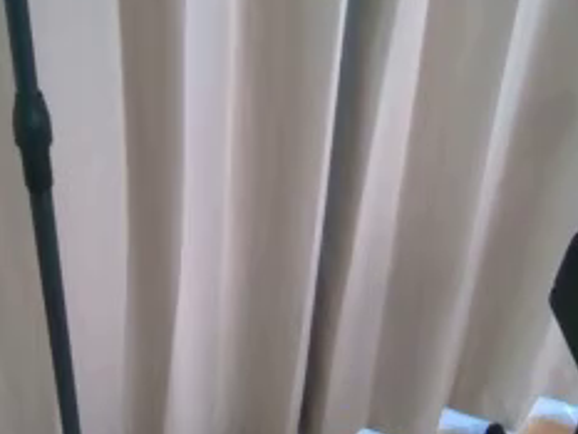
Q: What distance is the surface at (477, 122) from the camera at? Measure in centimetres. Reply in plain English.
A: The depth is 111.0 cm.
Q: Estimate how far from the lens the surface at (65, 251) is. Measure in centimetres. Reply in plain English.
A: Depth: 107.3 cm.
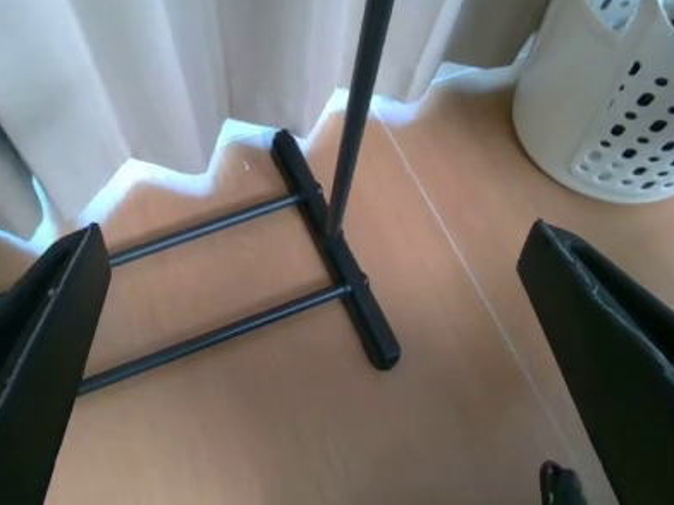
Q: What distance is the surface at (451, 0) from the camera at? Measure in centimetres. Reply in plain English.
A: The depth is 80.7 cm.
Q: Estimate how far from the lens the surface at (521, 158) is. Measure in centimetres. Reply in plain English.
A: Depth: 98.6 cm.
